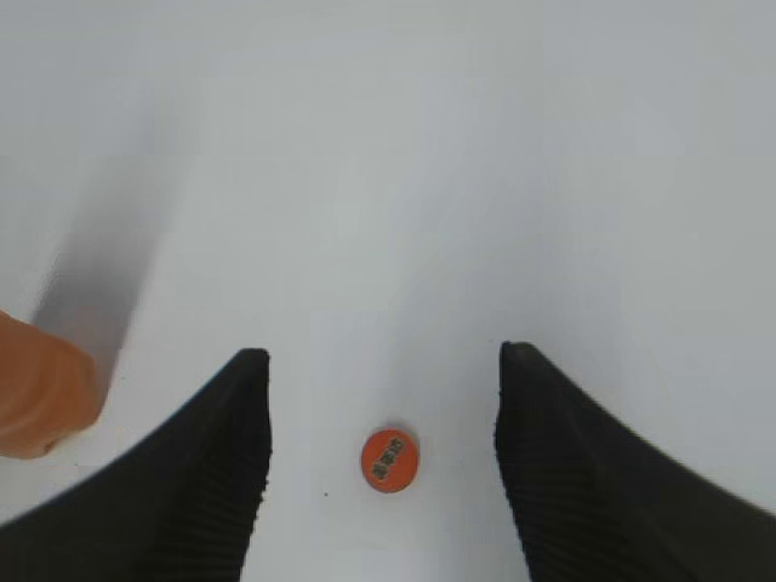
Measured from the camera, the cap at pixel (388, 458) is 11.4 inches away.
The lateral and vertical move bringing the gripper in line with the cap at pixel (388, 458) is 0.1 inches right and 5.1 inches down.
